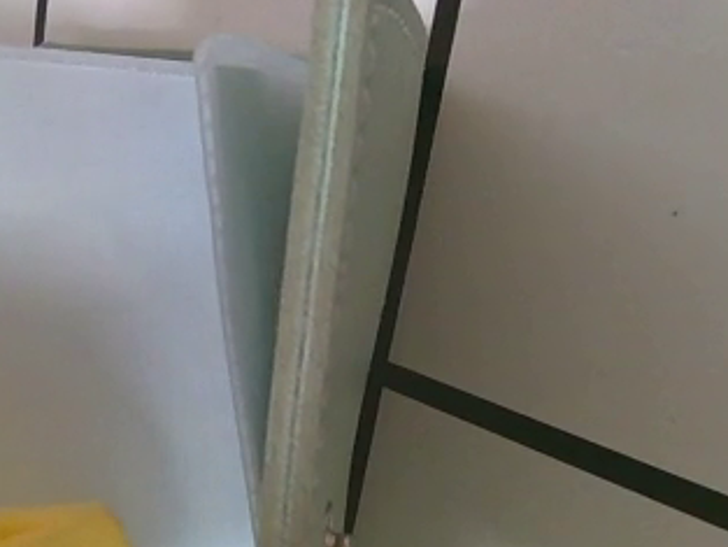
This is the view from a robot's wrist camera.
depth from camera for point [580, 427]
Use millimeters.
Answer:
Close to 118 mm.
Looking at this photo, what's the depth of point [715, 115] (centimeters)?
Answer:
10.8 cm.
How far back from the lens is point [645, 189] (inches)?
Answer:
4.4 in, roughly.
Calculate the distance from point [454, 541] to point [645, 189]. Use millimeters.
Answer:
It comes to 55 mm.
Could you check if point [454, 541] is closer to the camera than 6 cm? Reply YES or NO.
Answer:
NO
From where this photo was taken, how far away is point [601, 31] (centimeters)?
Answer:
Close to 11.6 cm.
